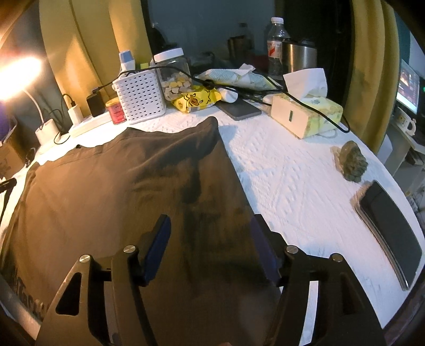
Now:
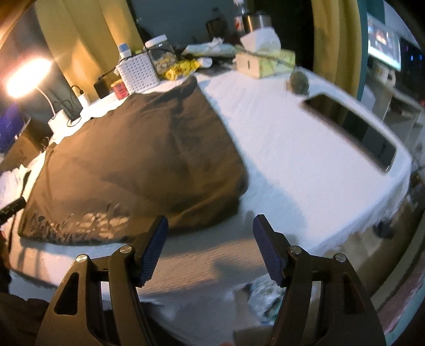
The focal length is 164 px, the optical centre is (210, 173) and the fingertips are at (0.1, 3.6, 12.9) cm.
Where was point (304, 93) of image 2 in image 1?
[357, 179]
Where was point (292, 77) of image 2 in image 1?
[346, 152]
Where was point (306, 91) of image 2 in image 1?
[359, 178]
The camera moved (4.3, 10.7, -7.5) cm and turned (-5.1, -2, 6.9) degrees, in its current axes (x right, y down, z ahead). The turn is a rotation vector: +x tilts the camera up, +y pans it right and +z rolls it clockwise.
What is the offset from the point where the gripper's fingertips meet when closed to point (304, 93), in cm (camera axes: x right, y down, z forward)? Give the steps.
Same point in image 1: (357, 179)
Lens distortion: too large to triangulate
Estimated depth: about 22.2 cm
Right of the camera: about 16.0 cm
Down from the camera: about -13.7 cm
Offset = (right, down, depth) - fingertips = (16.0, -13.7, 22.2) - (0.1, 3.6, 12.9) = (15.9, -17.3, 9.3) cm
Would closing now pinch that exact spot? no
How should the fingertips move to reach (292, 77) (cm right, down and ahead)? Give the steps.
Same point in image 1: (346, 152)
Lens distortion: too large to triangulate
Estimated depth: about 22.7 cm
Right of the camera: about 14.5 cm
Down from the camera: about -16.9 cm
Offset = (right, down, depth) - fingertips = (14.5, -16.9, 22.7) - (0.1, 3.6, 12.9) = (14.4, -20.5, 9.8) cm
Would closing now pinch that exact spot? no
